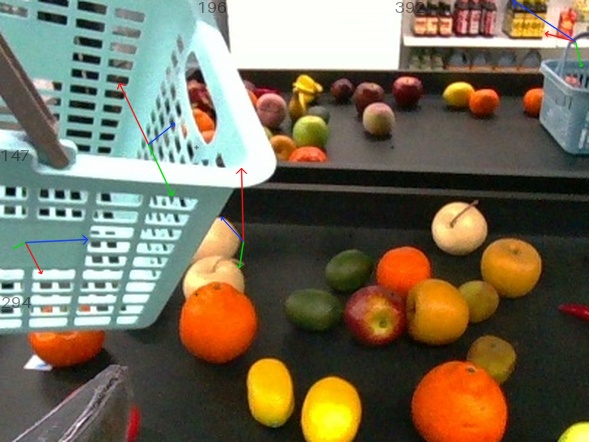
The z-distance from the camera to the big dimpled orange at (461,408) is 566 mm.
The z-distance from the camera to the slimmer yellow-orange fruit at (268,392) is 635 mm.
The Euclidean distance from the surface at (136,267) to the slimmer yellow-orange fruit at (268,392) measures 300 mm.
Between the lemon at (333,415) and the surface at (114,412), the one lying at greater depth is the lemon at (333,415).
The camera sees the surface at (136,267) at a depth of 393 mm.
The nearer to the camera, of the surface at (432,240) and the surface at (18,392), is the surface at (18,392).
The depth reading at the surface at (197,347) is 716 mm.
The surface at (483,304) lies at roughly 798 mm from the camera.
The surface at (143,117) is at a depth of 549 mm.
